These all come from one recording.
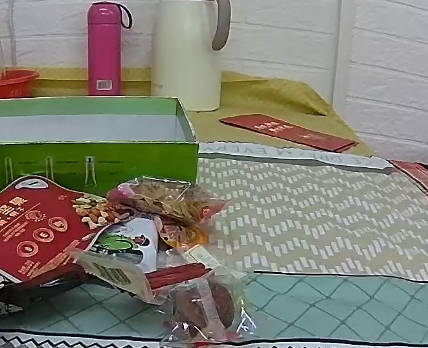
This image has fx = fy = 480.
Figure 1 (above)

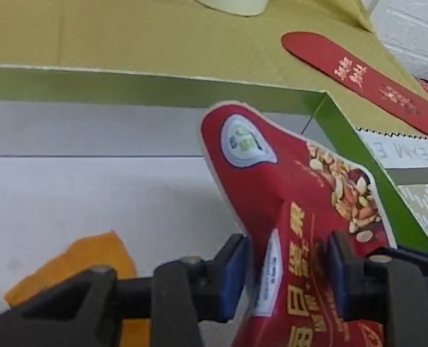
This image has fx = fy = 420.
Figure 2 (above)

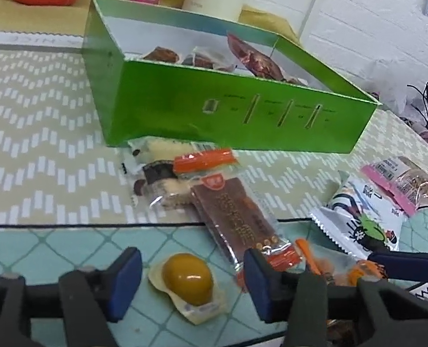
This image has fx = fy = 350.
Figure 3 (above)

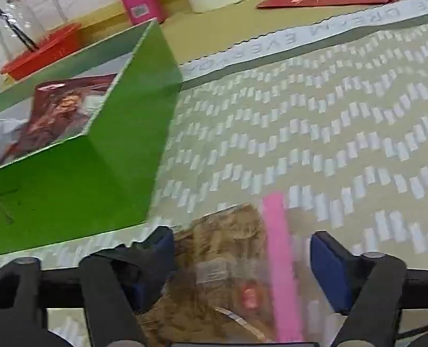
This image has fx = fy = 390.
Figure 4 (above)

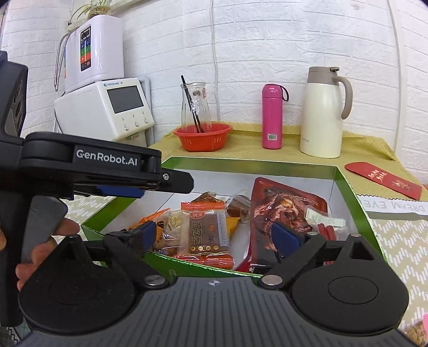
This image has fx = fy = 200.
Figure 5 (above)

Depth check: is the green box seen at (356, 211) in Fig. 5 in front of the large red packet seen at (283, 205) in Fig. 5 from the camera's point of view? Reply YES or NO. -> YES
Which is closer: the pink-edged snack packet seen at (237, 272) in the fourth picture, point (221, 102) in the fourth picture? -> pink-edged snack packet seen at (237, 272) in the fourth picture
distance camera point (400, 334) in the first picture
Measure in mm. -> 300
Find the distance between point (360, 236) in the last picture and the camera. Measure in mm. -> 75
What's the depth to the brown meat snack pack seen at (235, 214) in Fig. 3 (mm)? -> 209
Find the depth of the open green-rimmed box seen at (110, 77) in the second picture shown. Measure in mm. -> 222
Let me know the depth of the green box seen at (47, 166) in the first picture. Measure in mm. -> 401
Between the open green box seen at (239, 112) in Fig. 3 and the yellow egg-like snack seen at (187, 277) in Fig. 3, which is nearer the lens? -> yellow egg-like snack
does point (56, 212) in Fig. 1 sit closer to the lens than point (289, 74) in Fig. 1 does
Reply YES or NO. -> YES
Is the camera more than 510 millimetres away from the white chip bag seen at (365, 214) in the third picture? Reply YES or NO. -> NO
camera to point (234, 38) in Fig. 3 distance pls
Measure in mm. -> 390
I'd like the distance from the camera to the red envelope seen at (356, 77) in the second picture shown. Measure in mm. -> 483
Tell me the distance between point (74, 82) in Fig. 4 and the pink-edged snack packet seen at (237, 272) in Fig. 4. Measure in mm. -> 277
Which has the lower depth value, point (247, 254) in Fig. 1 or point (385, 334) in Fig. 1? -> point (385, 334) in Fig. 1
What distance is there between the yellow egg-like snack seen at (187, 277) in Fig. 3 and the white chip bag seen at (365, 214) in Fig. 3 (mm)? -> 149
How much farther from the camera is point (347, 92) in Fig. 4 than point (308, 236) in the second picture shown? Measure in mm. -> 110
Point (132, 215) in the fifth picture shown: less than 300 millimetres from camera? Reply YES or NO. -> YES
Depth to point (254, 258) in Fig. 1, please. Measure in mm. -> 374
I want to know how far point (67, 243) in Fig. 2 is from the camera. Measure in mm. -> 220
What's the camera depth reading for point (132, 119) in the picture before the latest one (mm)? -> 249
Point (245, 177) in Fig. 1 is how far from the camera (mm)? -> 550
